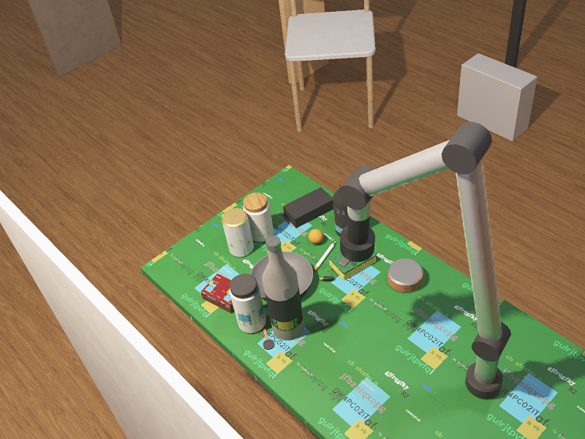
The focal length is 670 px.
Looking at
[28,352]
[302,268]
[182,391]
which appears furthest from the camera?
[28,352]

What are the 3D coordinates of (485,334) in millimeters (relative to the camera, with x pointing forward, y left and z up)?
(1275, -367, -219)

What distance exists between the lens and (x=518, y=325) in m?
1.522

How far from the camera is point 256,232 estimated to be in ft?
5.751

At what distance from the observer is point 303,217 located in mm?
1796

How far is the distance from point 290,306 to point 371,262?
11.99 inches

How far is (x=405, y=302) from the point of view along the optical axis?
5.244 ft

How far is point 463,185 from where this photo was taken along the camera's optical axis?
3.466 feet

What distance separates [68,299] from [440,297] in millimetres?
845

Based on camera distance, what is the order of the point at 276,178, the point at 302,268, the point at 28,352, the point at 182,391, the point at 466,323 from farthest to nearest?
the point at 28,352 → the point at 276,178 → the point at 302,268 → the point at 466,323 → the point at 182,391

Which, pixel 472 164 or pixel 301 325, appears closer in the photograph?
pixel 472 164

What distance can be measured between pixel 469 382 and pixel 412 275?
1.005 feet

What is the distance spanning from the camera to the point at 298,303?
58.70 inches

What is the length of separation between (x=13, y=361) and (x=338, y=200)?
172.5cm

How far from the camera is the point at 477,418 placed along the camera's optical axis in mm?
1375

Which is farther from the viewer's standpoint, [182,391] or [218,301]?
[218,301]

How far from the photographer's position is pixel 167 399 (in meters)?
1.053

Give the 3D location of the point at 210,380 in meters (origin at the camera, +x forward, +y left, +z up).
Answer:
(2.549, 0.313, -0.614)

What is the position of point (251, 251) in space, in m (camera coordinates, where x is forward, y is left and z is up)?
(1.759, 0.107, -0.084)

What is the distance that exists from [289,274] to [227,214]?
34.3 centimetres

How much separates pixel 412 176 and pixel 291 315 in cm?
52.2

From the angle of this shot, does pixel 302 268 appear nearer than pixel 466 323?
No

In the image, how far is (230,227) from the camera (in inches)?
65.81
